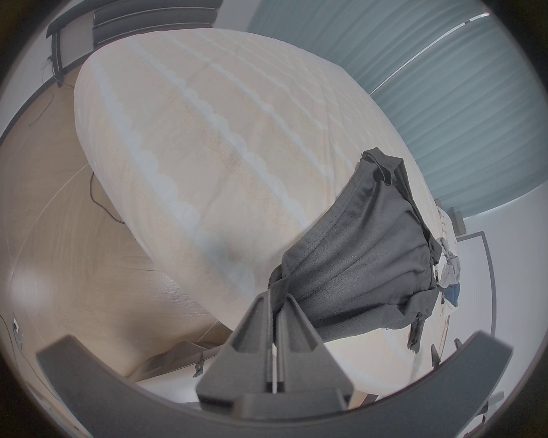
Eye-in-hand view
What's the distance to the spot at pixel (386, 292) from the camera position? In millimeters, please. 166 millimeters.
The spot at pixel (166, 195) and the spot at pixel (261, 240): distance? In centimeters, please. 7.9 centimeters.
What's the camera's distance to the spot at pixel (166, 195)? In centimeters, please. 9.1 centimeters.
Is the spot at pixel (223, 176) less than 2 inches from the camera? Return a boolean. False
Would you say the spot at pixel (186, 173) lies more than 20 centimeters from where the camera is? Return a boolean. False
